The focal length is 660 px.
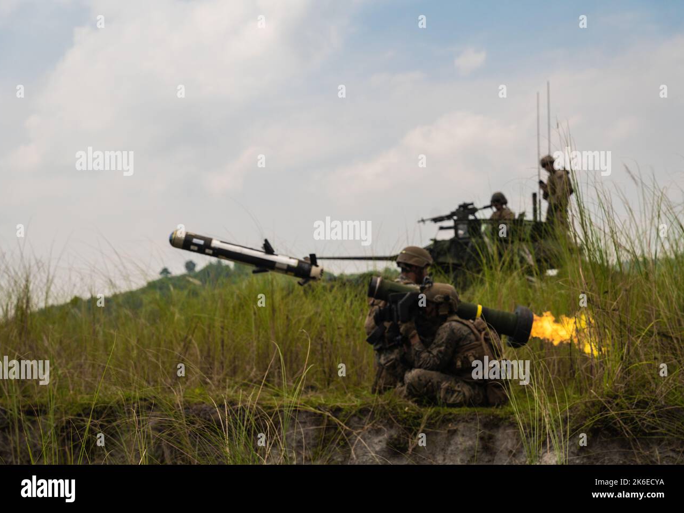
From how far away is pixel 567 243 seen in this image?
651cm

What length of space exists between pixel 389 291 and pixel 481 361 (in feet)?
3.29

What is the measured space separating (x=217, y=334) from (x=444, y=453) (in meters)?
3.42

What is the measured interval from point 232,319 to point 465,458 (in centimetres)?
385

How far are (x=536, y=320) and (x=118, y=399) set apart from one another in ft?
13.6

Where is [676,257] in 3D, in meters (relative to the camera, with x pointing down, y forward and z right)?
(0.01, 6.08, 3.07)

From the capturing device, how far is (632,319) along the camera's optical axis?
18.5ft

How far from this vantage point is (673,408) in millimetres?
5041

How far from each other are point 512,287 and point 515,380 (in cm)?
191

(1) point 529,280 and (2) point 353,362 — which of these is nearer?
(2) point 353,362

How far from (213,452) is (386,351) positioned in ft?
6.16

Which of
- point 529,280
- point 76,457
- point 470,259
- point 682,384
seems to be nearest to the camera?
point 682,384

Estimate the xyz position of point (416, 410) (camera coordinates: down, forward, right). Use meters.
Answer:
(1.32, 5.69, 0.64)

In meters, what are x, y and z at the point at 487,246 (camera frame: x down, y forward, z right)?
(-0.14, 9.75, 2.14)

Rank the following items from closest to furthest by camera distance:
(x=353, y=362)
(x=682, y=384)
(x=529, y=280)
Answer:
(x=682, y=384)
(x=353, y=362)
(x=529, y=280)

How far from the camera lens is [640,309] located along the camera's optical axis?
5662 mm

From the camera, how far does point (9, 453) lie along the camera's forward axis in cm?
647

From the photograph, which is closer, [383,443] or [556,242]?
[383,443]

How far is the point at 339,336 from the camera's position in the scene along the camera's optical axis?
780 centimetres

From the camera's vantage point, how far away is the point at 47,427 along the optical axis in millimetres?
6362

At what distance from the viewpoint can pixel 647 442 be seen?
512 cm

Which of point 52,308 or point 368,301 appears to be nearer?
point 368,301

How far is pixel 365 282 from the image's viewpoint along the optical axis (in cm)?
914
